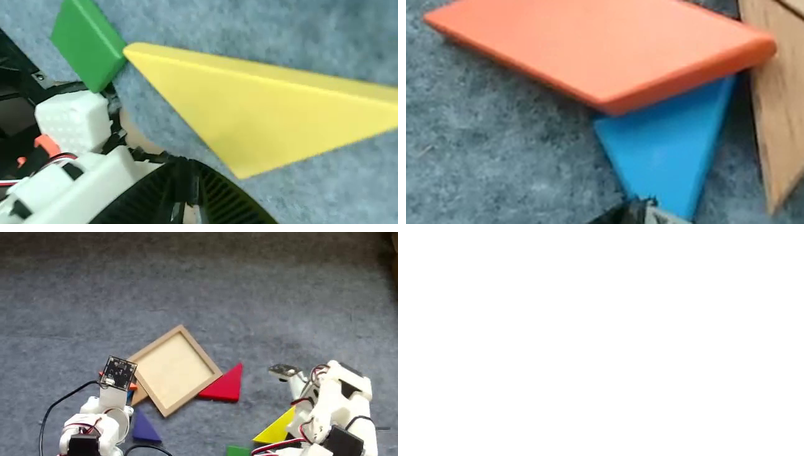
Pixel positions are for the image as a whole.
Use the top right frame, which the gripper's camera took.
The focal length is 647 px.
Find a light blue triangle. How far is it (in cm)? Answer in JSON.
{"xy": [666, 145], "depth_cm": 12.5}
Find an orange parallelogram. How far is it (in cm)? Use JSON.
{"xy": [596, 30], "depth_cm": 12.2}
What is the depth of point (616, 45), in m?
0.120
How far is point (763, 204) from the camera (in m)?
0.130
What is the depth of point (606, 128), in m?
0.128
